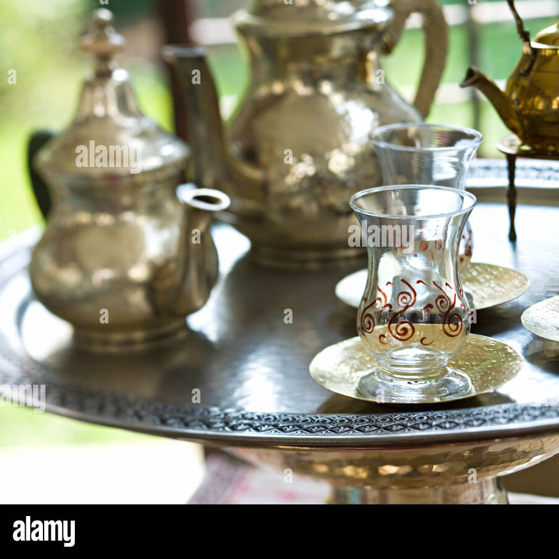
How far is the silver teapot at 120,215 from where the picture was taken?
84.1 centimetres

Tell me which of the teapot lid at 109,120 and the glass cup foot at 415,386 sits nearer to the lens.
the glass cup foot

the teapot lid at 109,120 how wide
7.9 centimetres

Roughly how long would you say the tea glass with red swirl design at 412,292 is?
10.3 centimetres

